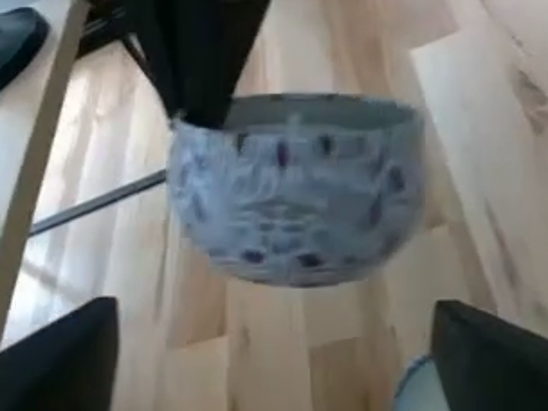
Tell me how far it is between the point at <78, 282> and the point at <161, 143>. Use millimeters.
128 millimeters or so.
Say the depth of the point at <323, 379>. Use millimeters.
Its depth is about 274 millimeters.
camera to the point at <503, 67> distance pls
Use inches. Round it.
The camera is 14 inches from the point at <503, 67>.
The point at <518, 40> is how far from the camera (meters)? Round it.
Close to 0.36 meters.
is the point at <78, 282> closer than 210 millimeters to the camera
No.
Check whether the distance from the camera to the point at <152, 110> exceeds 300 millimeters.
Yes.
